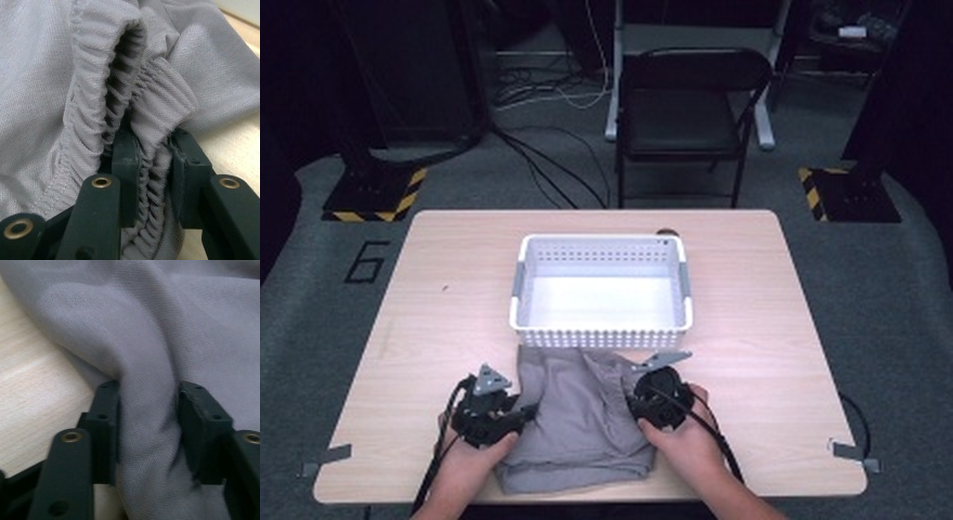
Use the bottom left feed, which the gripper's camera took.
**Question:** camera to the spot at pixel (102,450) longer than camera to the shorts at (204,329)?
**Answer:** no

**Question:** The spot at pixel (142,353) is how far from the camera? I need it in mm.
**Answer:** approximately 100 mm

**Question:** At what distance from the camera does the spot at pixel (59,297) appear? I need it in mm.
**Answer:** approximately 98 mm

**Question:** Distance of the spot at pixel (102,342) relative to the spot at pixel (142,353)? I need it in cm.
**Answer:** approximately 1.8 cm

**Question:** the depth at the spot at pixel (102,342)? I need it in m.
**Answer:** approximately 0.094 m

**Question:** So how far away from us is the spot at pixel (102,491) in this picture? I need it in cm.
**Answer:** approximately 8.4 cm

